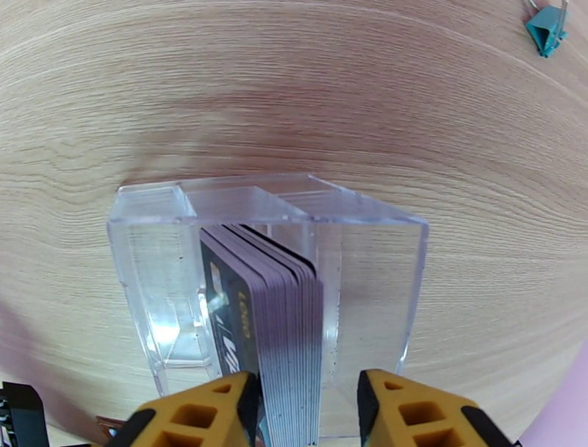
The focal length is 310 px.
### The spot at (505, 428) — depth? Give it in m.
0.283 m

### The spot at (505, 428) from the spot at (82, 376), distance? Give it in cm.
49.1 cm

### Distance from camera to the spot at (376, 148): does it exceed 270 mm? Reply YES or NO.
NO

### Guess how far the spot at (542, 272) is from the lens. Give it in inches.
7.4 in

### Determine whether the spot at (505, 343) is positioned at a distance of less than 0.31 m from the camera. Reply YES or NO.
YES

